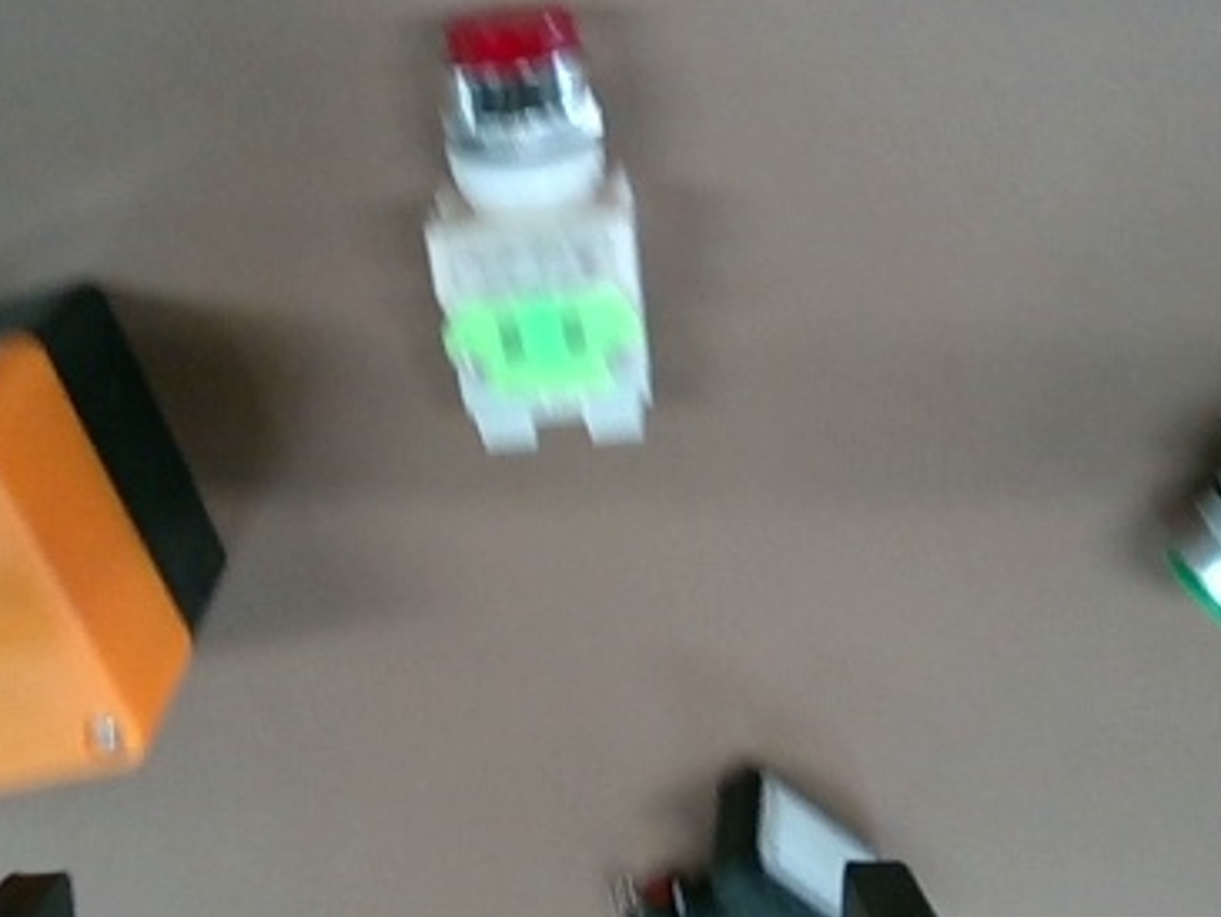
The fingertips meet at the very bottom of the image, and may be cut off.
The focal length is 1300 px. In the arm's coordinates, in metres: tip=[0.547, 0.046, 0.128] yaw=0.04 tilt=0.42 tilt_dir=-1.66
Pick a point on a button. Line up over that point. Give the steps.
Button: pixel (540, 259)
Where the gripper would land: (526, 448)
Error right in the image ≈ 0.004 m
Error up in the image ≈ 0.044 m
Image right, in the arm's axes = (cos(yaw), sin(yaw)) = (cos(0.04), sin(0.04)) = (0.999, 0.040)
Image up, in the arm's axes = (-sin(yaw), cos(yaw)) = (-0.040, 0.999)
Move = error right · image right + error up · image up = 0.004 · (0.999, 0.040) + 0.044 · (-0.040, 0.999) = (0.002, 0.044) m
Goal = tip + move = (0.547, 0.046) + (0.002, 0.044) = (0.549, 0.090) m
Length of the move = √(0.002² + 0.044²) = 0.044 m
Lined up already (within 0.02 m)? 0.044 ≥ 0.02, so no
